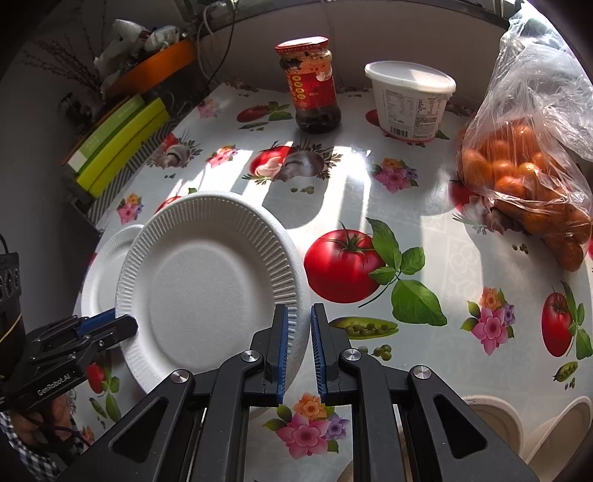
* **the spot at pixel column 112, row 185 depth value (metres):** 0.371
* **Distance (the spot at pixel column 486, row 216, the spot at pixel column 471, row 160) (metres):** 0.060
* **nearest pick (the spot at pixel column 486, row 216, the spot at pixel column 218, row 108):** spot at pixel column 486, row 216
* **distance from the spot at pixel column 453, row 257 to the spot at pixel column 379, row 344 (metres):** 0.101
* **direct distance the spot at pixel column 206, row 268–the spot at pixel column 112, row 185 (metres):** 0.438
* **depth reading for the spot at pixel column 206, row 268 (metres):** 0.154
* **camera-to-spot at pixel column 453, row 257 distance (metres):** 0.166
